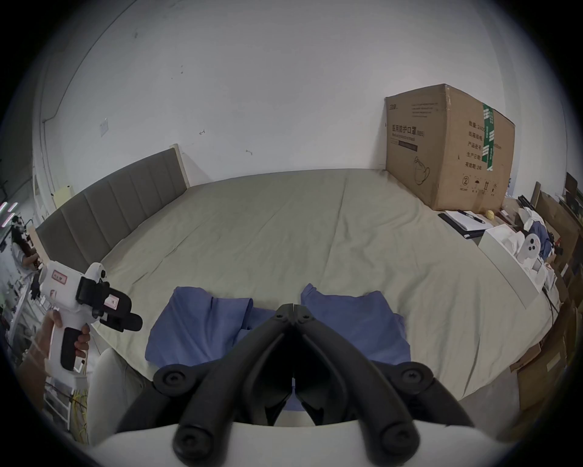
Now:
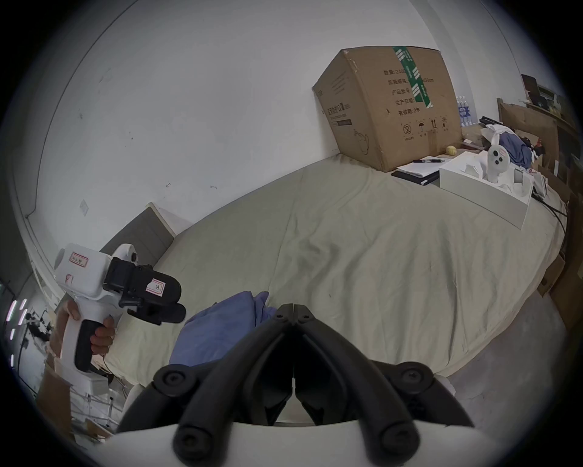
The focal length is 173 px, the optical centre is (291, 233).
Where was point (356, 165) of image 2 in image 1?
[404, 190]
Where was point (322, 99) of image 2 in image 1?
[391, 113]
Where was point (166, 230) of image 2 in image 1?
[181, 177]
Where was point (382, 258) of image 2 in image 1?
[431, 295]
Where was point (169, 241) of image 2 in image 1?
[181, 190]
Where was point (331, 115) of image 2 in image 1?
[395, 132]
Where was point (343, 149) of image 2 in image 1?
[391, 168]
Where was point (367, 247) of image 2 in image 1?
[419, 279]
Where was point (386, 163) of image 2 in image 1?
[437, 202]
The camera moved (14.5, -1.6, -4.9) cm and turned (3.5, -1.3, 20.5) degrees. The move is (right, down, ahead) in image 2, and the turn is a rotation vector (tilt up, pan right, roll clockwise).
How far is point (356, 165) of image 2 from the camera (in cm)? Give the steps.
In image 1: (404, 190)
Lens distortion: too large to triangulate
Depth by eye ~ 75.9 cm
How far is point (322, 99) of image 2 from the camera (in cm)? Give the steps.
In image 1: (391, 113)
Lens distortion: too large to triangulate
Depth by eye ~ 83.9 cm
